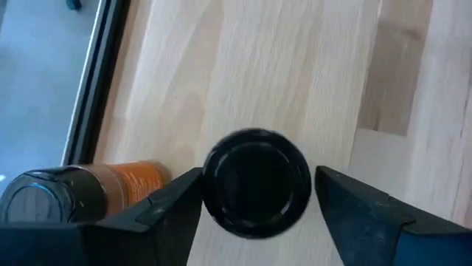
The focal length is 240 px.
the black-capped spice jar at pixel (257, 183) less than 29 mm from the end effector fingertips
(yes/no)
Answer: yes
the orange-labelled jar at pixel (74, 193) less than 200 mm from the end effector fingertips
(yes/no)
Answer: yes
